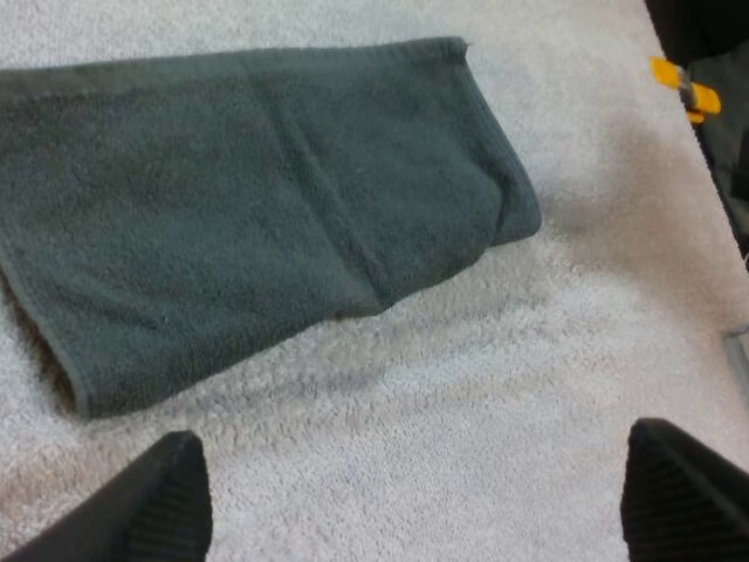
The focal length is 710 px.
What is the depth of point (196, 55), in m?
0.347
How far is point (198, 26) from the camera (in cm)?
35.4
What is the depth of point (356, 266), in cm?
36.6
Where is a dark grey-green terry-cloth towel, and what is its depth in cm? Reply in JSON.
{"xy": [206, 205], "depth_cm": 32.4}
